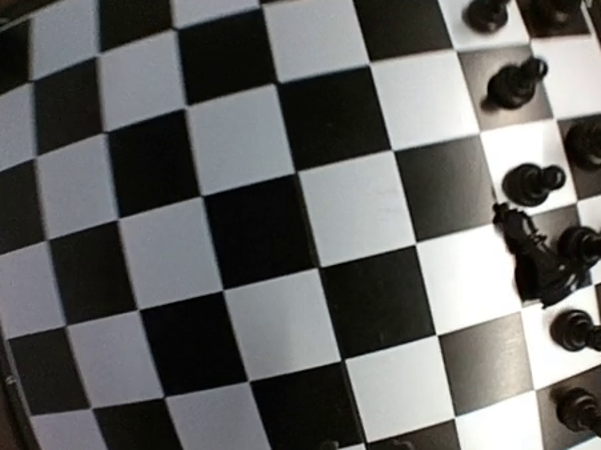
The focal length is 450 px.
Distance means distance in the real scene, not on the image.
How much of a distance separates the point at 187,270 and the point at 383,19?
0.110m

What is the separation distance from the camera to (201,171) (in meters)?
0.147

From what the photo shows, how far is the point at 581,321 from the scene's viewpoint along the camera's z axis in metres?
0.130

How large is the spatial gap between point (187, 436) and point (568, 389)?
5.52 inches

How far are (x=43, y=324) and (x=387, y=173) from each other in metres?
0.136

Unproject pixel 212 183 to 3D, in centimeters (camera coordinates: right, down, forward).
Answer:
(-2.9, -1.4, 14.7)

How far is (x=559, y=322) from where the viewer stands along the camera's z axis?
5.42 inches

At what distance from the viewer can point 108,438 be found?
146 millimetres

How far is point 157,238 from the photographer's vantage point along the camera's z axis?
5.79 inches

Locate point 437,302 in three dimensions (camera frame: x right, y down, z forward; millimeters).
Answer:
(45, 26, 142)

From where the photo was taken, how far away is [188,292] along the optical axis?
14.6 cm

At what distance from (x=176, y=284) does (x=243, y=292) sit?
0.075 feet

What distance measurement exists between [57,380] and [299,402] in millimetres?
92

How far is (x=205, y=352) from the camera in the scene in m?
0.145

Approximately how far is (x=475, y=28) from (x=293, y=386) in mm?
142

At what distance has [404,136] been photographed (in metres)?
0.144

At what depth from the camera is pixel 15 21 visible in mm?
155

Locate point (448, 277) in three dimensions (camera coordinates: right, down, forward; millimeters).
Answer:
(49, 17, 142)
